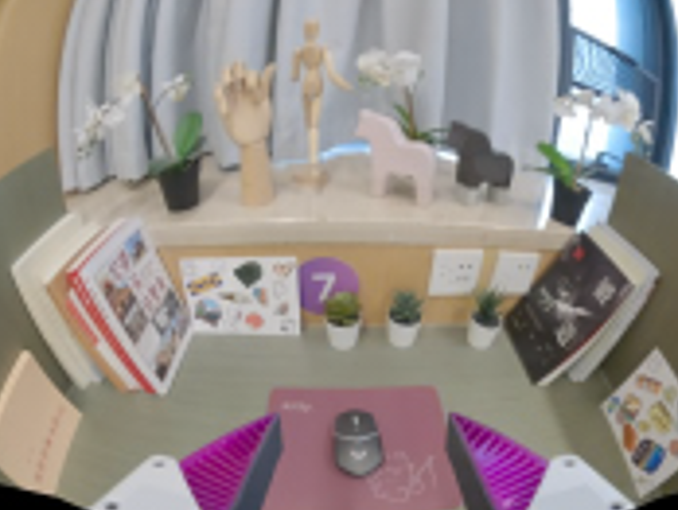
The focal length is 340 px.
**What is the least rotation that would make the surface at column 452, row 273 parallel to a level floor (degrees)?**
86

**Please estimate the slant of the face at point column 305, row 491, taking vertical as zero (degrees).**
90

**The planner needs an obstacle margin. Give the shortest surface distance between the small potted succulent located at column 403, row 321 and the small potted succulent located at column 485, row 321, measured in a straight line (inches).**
3.6

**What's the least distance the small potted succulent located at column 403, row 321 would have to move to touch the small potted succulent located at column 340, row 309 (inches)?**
2.0

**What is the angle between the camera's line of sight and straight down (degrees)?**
59

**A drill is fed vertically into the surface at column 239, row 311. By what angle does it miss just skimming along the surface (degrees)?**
9

